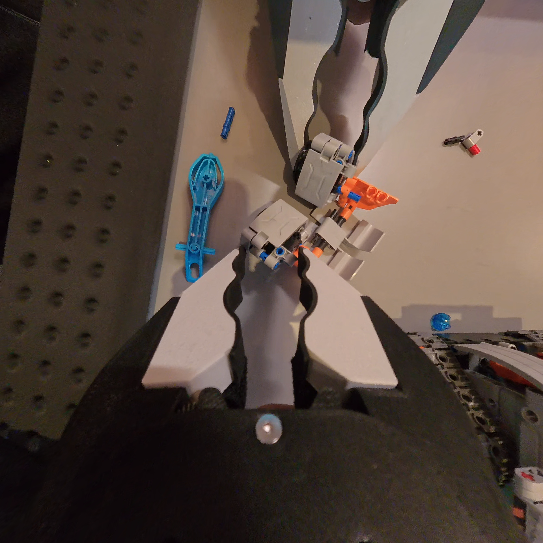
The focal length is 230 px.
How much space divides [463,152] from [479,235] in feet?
0.256

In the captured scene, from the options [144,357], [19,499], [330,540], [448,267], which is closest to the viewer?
[330,540]

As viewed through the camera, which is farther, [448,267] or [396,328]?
[448,267]

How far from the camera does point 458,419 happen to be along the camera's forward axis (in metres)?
0.055

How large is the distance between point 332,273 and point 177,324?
0.070m

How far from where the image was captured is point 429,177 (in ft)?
0.670

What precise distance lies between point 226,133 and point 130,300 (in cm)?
14.2

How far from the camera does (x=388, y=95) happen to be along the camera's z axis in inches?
5.13

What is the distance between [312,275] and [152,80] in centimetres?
17.1

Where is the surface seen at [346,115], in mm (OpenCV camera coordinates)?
(64, -133, 194)

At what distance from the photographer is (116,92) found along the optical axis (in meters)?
0.150

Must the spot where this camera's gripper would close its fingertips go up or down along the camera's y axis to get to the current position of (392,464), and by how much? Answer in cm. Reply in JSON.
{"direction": "down", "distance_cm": 5.3}

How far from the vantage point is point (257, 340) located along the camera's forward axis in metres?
0.185

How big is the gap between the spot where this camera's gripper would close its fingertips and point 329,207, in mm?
73

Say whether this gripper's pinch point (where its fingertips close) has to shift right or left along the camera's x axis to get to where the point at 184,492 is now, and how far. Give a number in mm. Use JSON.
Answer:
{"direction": "left", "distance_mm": 16}

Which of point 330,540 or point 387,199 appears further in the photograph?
point 387,199

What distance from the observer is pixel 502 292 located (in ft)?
0.699

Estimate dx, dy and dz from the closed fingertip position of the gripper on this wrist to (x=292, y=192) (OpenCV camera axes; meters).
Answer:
(0.017, -0.051, 0.036)

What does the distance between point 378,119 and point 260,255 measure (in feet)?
0.363

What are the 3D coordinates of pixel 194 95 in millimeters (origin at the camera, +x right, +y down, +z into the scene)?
(-60, -138, 179)

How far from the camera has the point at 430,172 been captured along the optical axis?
0.204 metres

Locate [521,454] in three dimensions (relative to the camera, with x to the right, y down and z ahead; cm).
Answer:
(12.7, 9.3, 11.6)

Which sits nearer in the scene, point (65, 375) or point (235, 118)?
point (65, 375)

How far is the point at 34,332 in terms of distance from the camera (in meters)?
0.145

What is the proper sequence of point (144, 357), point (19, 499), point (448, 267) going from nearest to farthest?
point (144, 357) < point (19, 499) < point (448, 267)

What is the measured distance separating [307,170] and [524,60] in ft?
0.856

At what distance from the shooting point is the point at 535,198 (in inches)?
8.57
